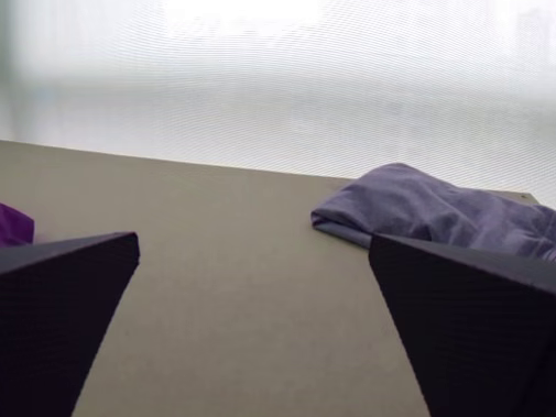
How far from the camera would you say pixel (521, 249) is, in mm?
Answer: 300 mm.
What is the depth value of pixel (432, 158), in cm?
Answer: 58.0 cm.
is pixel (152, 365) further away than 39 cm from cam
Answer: No.
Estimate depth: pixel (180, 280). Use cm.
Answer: 32.9 cm.
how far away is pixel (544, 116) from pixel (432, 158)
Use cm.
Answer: 22.4 cm.
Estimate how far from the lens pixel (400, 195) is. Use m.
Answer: 0.401 m.
